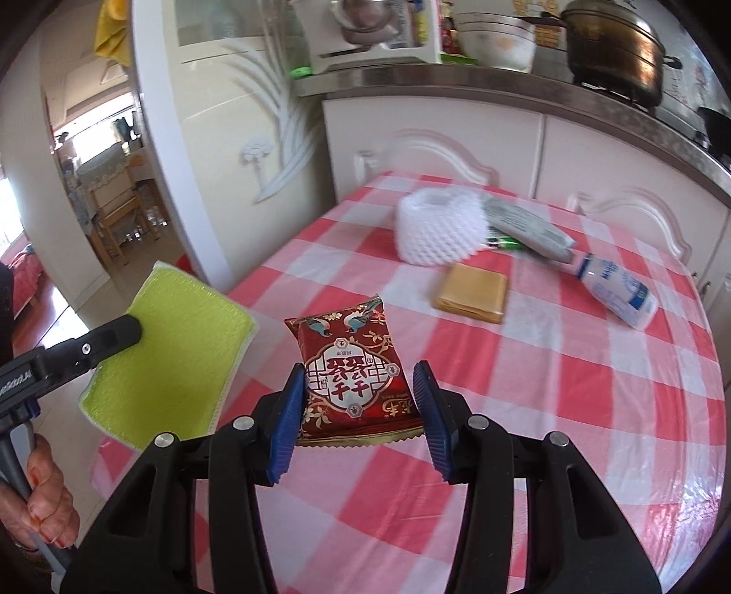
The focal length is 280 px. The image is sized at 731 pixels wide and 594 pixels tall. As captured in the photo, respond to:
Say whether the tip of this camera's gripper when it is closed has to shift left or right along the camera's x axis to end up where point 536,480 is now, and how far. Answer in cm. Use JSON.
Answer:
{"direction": "right", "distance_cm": 5.1}

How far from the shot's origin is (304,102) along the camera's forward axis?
50.0 cm

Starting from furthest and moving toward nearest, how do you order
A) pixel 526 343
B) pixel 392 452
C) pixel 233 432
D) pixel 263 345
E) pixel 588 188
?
1. pixel 588 188
2. pixel 263 345
3. pixel 526 343
4. pixel 392 452
5. pixel 233 432

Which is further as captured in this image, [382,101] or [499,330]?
[382,101]

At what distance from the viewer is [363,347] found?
0.412 ft

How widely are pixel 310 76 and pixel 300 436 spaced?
1.860ft

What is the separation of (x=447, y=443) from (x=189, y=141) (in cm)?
51.8

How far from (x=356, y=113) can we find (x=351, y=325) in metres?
0.469

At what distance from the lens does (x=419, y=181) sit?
43.3 centimetres

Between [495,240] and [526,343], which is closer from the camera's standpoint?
[526,343]

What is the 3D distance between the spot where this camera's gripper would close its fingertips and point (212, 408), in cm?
9.4

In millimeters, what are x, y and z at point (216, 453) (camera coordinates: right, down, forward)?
(-40, 43, 61)

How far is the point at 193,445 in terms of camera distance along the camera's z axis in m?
0.068

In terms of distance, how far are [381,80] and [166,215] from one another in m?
2.502

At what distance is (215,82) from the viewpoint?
33.3 cm

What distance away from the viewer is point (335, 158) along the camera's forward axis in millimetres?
533

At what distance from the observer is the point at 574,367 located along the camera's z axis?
6.62 inches

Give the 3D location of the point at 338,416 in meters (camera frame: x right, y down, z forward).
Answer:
(-0.009, 0.046, 0.102)

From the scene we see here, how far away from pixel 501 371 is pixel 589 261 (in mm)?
149

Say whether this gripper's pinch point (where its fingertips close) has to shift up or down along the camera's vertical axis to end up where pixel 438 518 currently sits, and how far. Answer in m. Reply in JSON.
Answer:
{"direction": "down", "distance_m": 0.087}

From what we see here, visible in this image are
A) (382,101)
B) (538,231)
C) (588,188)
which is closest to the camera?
(538,231)

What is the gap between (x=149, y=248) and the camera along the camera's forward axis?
177.6 centimetres

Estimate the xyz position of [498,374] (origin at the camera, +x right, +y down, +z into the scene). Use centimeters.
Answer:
(9.8, 5.5, 17.8)

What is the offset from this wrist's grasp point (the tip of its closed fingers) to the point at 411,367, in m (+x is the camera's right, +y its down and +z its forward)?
(0.034, 0.013, 0.065)

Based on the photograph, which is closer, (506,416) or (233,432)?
(233,432)

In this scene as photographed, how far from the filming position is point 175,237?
71.05 inches

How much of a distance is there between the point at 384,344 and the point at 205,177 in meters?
0.464
